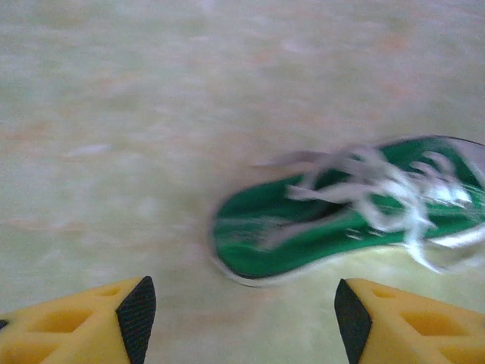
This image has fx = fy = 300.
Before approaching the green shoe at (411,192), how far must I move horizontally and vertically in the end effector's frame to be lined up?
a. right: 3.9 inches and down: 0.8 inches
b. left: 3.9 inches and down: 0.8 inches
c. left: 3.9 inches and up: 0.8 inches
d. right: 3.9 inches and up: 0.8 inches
a
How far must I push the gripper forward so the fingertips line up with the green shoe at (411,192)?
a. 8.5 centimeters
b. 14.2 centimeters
a
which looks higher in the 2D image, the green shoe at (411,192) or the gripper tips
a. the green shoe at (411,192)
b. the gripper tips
a
